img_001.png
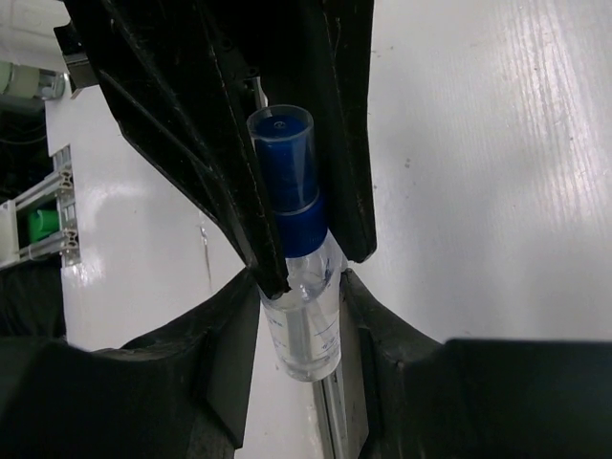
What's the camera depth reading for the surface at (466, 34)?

13.1 inches

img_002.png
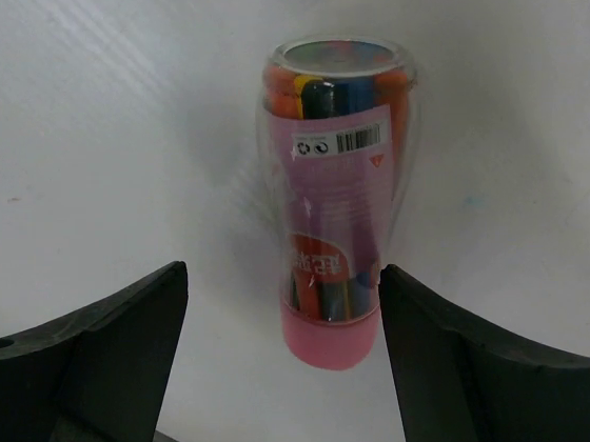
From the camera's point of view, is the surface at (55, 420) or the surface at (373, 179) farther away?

the surface at (373, 179)

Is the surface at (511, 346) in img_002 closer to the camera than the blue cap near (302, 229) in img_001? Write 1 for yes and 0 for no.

1

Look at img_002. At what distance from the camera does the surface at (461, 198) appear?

6.6 inches

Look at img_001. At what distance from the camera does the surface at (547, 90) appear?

11.7 inches

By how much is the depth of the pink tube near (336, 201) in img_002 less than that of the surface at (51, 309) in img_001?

27.6 inches

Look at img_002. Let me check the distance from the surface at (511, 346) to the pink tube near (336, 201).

2.5 inches

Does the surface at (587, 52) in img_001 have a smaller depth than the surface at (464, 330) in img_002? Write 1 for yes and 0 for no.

0

